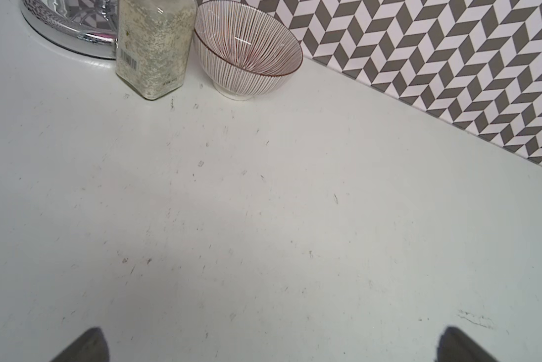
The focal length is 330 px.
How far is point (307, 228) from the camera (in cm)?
29.0
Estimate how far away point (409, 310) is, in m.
0.277
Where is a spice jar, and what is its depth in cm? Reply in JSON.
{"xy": [158, 1], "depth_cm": 25.1}
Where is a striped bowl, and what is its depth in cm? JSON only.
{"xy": [247, 47], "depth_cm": 37.5}
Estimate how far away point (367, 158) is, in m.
0.380
